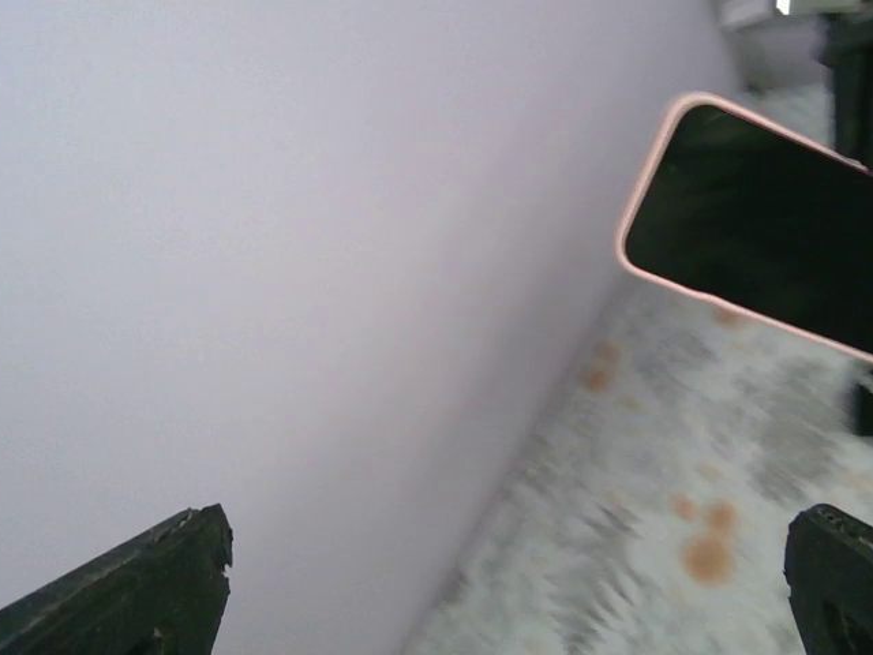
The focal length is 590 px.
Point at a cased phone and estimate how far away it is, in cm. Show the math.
Position in the image: (793, 229)
Opposite edges: (752, 317), (829, 151)
Span in pixels = sqrt((829 - 752)^2 + (317 - 151)^2) = 183 px
True span ≈ 7.3 cm
Depth = focal length * true span / span in pixels = 590 * 7.3 / 183 = 23.5 cm
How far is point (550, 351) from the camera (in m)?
0.721
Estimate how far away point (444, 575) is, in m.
0.688
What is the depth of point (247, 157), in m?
0.502
